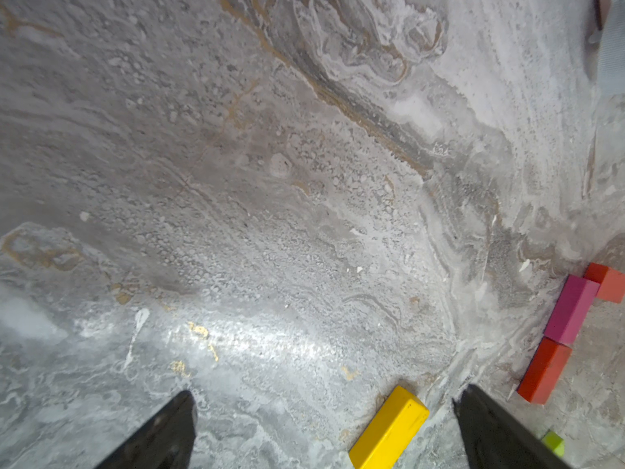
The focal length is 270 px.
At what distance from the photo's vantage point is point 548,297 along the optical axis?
239 millimetres

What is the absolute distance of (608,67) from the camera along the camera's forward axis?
168 millimetres

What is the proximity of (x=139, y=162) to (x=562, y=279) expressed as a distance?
33.4cm

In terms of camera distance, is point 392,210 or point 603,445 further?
point 603,445

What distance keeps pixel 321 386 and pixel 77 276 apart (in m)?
0.132

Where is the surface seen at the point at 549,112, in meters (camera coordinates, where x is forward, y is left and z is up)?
(0.181, -0.164, 0.079)

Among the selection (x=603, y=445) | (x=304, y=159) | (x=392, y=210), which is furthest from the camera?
(x=603, y=445)

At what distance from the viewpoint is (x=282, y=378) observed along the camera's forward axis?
15.5 centimetres

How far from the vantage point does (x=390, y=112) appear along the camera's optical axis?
140mm

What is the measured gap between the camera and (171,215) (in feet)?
0.382

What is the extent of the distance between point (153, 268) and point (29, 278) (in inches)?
1.54

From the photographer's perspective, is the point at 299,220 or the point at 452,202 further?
the point at 452,202

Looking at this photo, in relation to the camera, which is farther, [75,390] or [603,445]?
[603,445]

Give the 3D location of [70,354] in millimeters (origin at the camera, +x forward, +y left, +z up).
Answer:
(115, 98, -46)

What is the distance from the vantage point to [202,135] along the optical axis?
11.4 centimetres

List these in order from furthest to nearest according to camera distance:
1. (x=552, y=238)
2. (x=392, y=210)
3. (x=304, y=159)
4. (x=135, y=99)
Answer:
1. (x=552, y=238)
2. (x=392, y=210)
3. (x=304, y=159)
4. (x=135, y=99)

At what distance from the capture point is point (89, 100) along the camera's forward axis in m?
0.100

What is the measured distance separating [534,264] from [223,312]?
9.67 inches

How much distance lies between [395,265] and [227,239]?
9.8cm

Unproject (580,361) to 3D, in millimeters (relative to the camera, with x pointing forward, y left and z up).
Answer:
(303, -321, -142)

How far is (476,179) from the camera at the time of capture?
172 mm

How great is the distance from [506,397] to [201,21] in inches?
14.13

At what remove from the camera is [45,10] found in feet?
0.301
